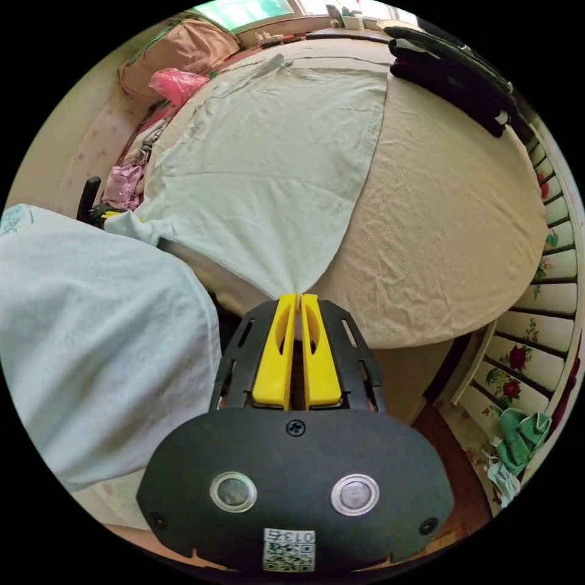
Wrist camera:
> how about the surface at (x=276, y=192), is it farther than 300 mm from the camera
Nope
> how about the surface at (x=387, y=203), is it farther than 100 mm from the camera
Yep
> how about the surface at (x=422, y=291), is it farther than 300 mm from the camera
Nope
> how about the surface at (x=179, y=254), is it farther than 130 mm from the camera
Yep
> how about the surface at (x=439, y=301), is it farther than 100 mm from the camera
Yep
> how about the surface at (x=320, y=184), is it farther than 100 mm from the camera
Yep
